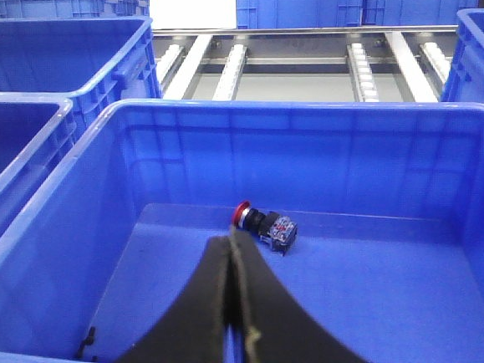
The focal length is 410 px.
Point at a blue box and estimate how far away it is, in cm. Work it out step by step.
Position in the image: (309, 3)
Endpoints: (237, 6), (361, 2)
Apparent span = √((361 − 237)² + (6 − 2)²) = 124 px
Physical span ≈ 41.2 cm
Distance from the camera = focal length × physical span / apparent span = 410 × 41.2 / 124 = 136.2 cm
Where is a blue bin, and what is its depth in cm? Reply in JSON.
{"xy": [384, 185], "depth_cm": 49.8}
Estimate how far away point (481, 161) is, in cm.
44.0
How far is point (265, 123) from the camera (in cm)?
47.3
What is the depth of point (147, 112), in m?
0.49
